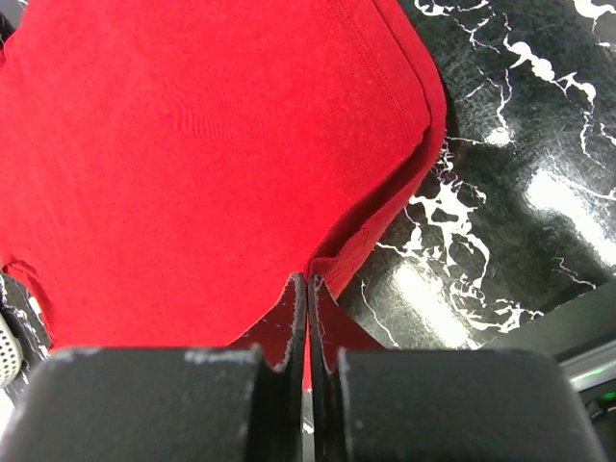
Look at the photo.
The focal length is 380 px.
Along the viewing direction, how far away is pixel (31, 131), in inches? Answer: 18
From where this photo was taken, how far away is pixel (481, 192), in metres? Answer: 0.24
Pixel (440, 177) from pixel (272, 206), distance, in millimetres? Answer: 133
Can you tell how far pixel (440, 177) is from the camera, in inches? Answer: 10
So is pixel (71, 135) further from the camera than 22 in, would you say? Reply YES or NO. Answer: NO
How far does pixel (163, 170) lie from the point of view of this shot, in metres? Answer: 0.36
